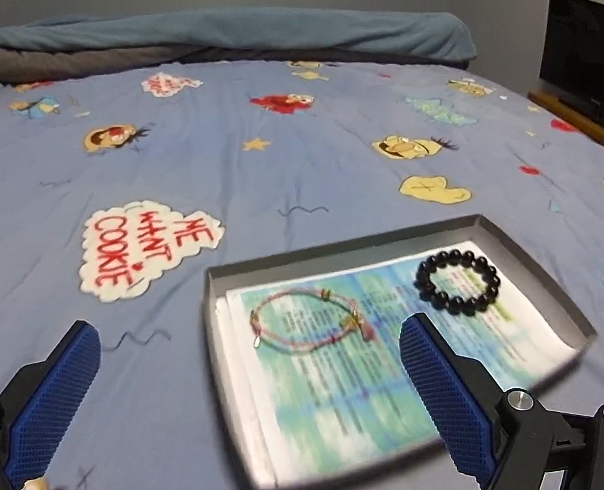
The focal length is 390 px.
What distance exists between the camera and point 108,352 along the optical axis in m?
0.265

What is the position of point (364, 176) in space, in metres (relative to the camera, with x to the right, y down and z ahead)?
(0.085, -0.090, 0.509)

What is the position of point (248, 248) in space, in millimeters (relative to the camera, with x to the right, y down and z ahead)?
(-53, 4, 380)

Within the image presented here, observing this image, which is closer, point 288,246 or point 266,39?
point 288,246

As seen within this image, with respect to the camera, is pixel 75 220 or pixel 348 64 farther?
pixel 348 64

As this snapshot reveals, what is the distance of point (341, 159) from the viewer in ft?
1.804

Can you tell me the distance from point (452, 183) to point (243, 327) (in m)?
0.362

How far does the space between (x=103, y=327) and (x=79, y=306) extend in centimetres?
3.6

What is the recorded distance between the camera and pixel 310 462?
0.705 ft

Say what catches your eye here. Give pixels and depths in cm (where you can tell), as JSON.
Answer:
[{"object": "rolled blue blanket", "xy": [220, 32], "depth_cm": 97.6}, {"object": "thin red cord bracelet", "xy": [302, 323]}, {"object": "printed paper sheet", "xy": [351, 404], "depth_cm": 25.3}, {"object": "black beaded bracelet", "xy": [458, 282]}, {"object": "shallow grey tray", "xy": [558, 298], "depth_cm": 29.8}]

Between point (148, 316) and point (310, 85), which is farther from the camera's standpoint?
point (310, 85)

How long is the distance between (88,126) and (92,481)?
0.615 m

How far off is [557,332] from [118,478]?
0.372 metres

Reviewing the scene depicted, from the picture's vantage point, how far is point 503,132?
0.701 meters

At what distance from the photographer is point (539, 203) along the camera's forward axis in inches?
18.88

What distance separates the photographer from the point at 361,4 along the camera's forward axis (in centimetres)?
205.3

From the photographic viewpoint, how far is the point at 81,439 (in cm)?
20.5

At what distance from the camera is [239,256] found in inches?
14.51
